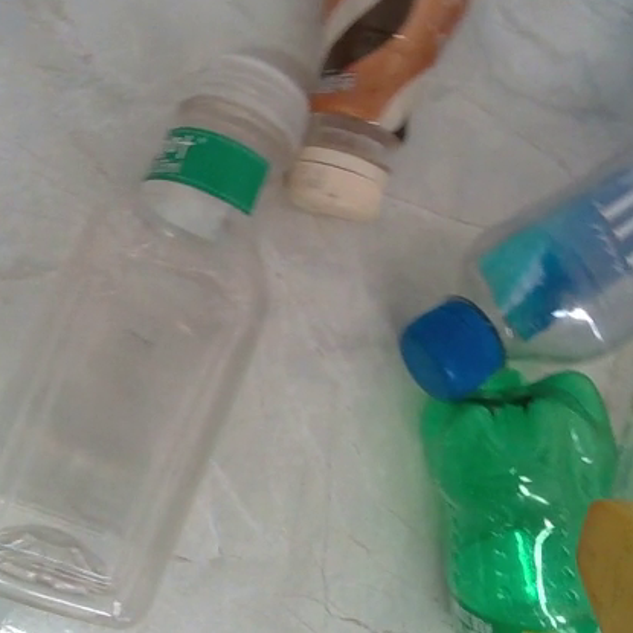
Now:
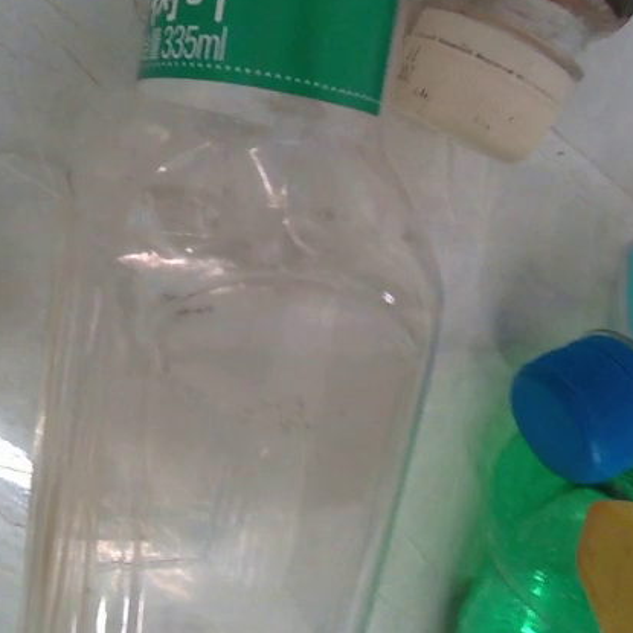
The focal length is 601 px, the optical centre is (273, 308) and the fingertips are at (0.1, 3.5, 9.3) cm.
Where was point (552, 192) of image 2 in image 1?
[400, 229]
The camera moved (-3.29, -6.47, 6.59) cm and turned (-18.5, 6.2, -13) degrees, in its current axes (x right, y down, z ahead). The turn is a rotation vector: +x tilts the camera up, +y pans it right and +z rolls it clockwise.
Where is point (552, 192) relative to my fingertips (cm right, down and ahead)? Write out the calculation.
Match in image 1: (400, 229)
Lens distortion: small
With the camera's turn undone = (400, 229) rotated by (18.5, -6.2, 13) degrees = (381, 47)
Parallax in x = 381 − 552 = -171 px
Pixels from centre = 381 − 273 = 108 px
Depth = (focal length × move right − pixels from centre × move ahead) / parallax = (601 × (-3.29) − 108 × 6.59) / (-171) = (-1977.29 − 711.72) / (-171) = -2689.01 / (-171) = 15.7 cm
Right of the camera = (x − centre x) × depth / focal length = (552 − 273) × 15.7 / 601 = 7.3 cm
Down from the camera = (y − centre y) × depth / focal length = (192 − 308) × 15.7 / 601 = -3.0 cm
From the fingertips = (right, down, depth) − fingertips = (7.3, -3.0, 15.7) − (0.1, 3.5, 9.3) = (7.2, -6.5, 6.4) cm
Is that point where the fingertips would close? no
